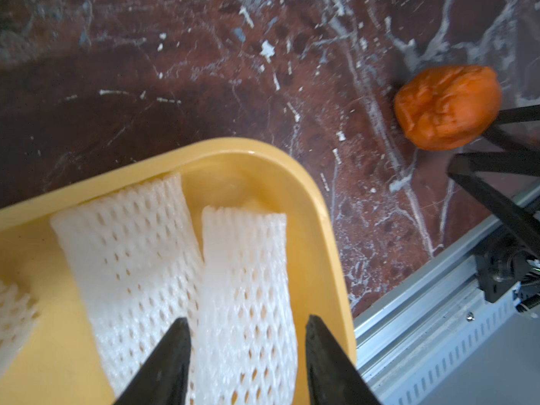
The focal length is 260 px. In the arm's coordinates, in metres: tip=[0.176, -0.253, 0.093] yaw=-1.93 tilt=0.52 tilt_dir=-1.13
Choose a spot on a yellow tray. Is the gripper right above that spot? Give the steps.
Yellow tray: at (58, 355)
Spot straight below the gripper: (211, 272)
Error right in the image ~ -0.082 m
Error up in the image ~ -0.045 m
Image right, in the arm's axes = (cos(yaw), sin(yaw)) = (cos(-1.93), sin(-1.93)) = (-0.352, -0.936)
Image up, in the arm's axes = (-sin(yaw), cos(yaw)) = (0.936, -0.352)
Move = error right * image right + error up * image up = -0.082 * (-0.352, -0.936) + (-0.045) * (0.936, -0.352) = (-0.013, 0.093) m
Goal = tip + move = (0.176, -0.253) + (-0.013, 0.093) = (0.163, -0.160) m
Length of the move = sqrt((-0.013)**2 + 0.093**2) = 0.094 m
Lined up (within 0.02 m)? 0.094 >= 0.02, so no
